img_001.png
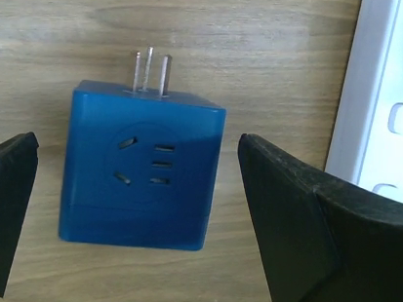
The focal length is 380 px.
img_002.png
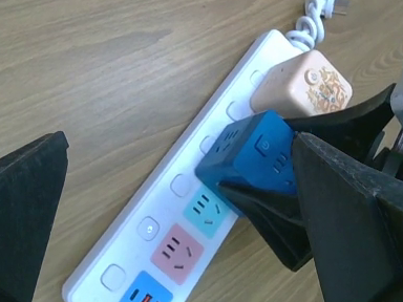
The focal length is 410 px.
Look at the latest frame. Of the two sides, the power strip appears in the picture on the left.
